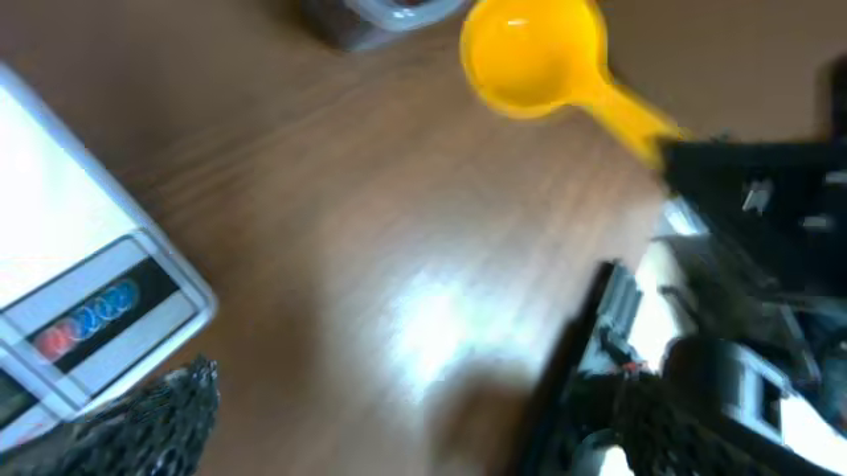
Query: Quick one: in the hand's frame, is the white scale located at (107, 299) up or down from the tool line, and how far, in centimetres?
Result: The up/down move of the end effector in its own frame that lines it up with the white scale located at (107, 299) is 4.8 centimetres down.
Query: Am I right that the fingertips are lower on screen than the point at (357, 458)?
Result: No.
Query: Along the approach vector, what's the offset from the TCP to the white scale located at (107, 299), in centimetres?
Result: About 10.5 centimetres along the axis.
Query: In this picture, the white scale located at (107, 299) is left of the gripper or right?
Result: left
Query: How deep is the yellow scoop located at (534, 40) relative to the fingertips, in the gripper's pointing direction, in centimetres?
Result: I'd say 17.1 centimetres.
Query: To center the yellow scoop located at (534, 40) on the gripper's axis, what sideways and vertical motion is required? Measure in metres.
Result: It's 0.057 metres right and 0.067 metres up in the gripper's frame.
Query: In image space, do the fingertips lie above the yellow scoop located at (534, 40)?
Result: No.
